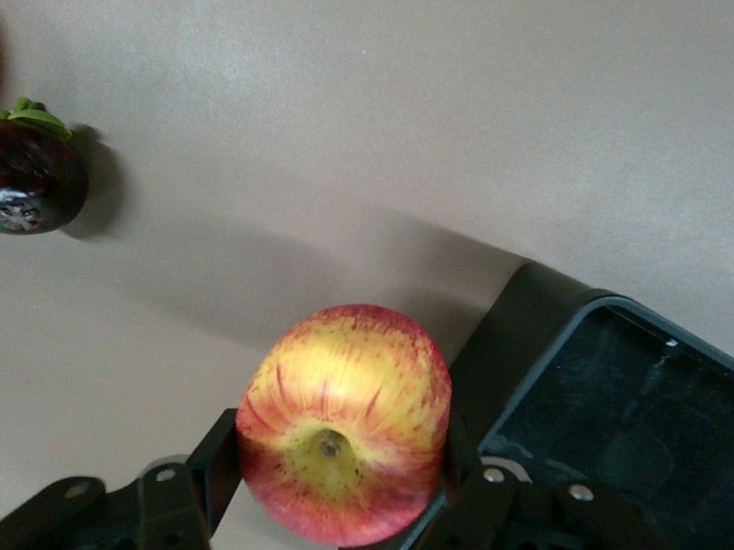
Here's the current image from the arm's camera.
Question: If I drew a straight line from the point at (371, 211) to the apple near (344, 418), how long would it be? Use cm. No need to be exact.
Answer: 15 cm

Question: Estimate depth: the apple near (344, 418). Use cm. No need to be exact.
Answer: 12 cm

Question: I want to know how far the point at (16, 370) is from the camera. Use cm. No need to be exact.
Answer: 30 cm

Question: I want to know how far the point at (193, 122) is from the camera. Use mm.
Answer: 246 mm

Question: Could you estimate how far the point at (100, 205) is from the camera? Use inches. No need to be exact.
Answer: 10 in

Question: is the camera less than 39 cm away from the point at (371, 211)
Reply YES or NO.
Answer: YES

